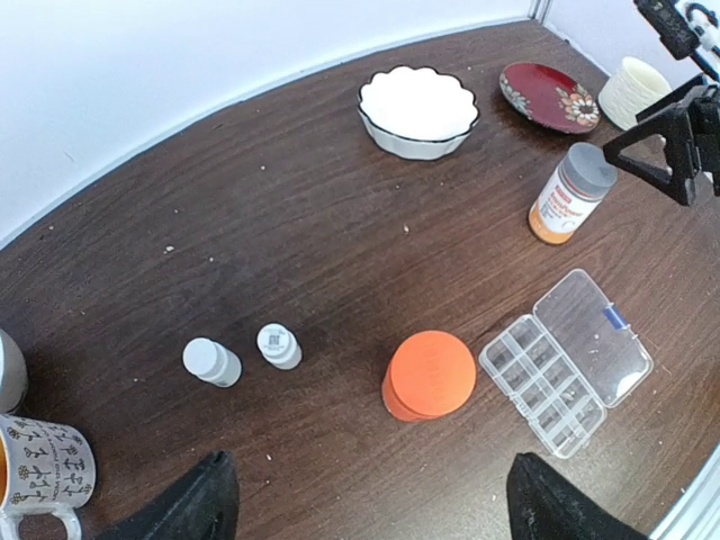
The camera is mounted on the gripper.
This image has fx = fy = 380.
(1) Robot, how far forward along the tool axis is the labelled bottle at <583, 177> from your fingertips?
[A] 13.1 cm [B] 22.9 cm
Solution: B
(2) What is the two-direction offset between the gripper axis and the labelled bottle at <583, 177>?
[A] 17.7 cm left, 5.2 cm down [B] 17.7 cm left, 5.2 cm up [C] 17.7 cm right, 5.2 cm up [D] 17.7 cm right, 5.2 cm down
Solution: C
